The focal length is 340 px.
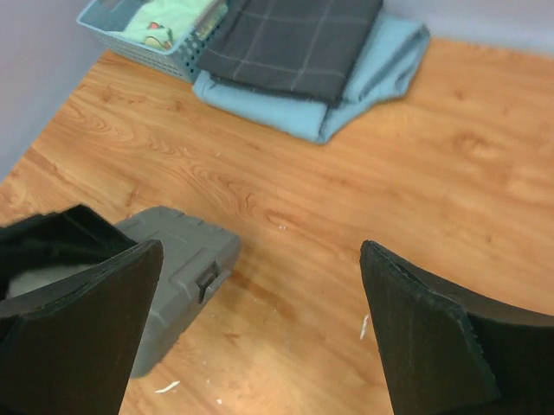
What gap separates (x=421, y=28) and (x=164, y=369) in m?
0.571

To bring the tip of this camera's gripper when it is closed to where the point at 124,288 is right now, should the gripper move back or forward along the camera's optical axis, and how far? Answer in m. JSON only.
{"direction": "back", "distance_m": 0.036}

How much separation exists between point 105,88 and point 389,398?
0.720m

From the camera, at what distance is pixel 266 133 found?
1.681 feet

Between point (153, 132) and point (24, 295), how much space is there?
546mm

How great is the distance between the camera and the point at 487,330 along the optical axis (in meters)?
0.062

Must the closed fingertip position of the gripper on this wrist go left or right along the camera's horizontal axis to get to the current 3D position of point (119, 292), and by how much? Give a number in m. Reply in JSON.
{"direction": "left", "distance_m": 0.044}

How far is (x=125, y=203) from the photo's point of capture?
1.786ft

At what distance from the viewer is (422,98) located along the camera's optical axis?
454mm

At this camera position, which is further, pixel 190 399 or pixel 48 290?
pixel 190 399

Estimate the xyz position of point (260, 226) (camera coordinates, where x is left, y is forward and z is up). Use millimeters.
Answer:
(18, 455, -28)

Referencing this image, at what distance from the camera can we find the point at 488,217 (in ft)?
1.224

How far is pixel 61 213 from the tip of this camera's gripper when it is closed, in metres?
0.221

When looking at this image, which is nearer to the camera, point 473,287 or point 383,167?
point 473,287

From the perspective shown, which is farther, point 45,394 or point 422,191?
point 422,191

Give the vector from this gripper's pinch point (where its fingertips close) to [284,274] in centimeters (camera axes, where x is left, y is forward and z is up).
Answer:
(-1.9, 27.1, -6.7)

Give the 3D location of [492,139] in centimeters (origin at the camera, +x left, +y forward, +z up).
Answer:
(-26.4, 40.5, 8.0)

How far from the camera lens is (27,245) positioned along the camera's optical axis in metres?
0.244

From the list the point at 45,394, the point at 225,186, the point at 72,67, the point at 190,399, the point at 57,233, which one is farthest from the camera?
the point at 72,67

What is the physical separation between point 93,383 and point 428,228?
0.374 metres

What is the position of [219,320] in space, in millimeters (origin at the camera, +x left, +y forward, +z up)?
(69, 422, -145)

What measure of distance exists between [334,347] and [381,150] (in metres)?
0.252

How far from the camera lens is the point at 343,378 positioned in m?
0.357

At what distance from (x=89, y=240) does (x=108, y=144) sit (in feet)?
1.277

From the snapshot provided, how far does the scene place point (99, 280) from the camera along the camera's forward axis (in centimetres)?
9.8

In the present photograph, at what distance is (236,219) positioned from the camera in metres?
0.471

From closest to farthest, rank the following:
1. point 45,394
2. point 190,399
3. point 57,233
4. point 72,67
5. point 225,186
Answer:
1. point 45,394
2. point 57,233
3. point 190,399
4. point 225,186
5. point 72,67
